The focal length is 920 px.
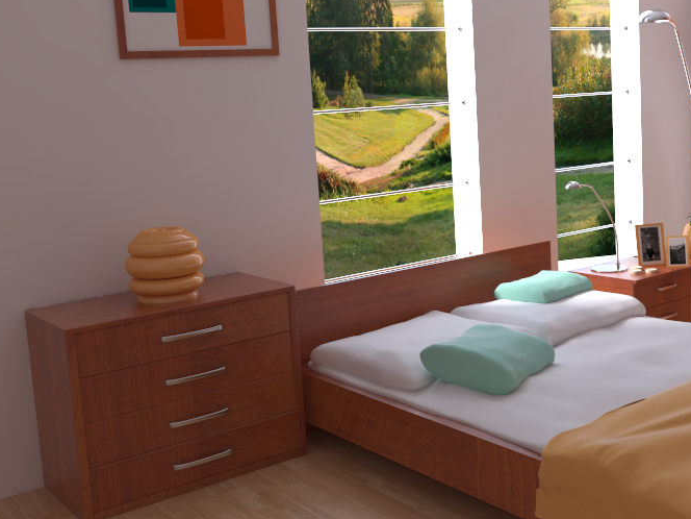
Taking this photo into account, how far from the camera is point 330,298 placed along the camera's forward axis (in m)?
3.53

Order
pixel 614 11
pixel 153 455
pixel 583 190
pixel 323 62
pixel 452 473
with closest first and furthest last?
pixel 452 473 < pixel 153 455 < pixel 614 11 < pixel 323 62 < pixel 583 190

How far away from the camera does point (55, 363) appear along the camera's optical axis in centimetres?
292

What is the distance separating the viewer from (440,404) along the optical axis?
2846 mm

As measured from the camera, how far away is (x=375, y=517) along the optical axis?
2.81m

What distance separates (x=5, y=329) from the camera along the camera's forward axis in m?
3.10

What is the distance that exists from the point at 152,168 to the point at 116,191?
0.16 m

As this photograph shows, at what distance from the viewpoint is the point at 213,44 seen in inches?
135

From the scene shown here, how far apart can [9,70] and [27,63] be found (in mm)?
63

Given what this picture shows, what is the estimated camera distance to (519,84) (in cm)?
435

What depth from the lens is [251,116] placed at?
3543mm

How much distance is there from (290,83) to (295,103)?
0.08m

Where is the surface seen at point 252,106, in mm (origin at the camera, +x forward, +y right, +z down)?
(3541, -358, -587)

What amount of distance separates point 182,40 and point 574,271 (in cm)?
200

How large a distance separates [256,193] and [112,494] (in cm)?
125

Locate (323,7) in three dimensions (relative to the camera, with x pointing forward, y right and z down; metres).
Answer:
(6.06, -0.15, -1.66)

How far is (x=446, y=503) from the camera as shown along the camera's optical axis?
2.87m

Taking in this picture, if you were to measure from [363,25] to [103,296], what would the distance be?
139 inches

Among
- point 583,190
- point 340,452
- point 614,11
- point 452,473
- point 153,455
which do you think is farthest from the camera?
point 583,190

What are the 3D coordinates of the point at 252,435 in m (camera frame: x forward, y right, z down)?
(3.22, -0.32, 0.60)

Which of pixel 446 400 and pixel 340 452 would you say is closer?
pixel 446 400

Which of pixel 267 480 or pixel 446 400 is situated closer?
pixel 446 400

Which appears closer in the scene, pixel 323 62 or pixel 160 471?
pixel 160 471
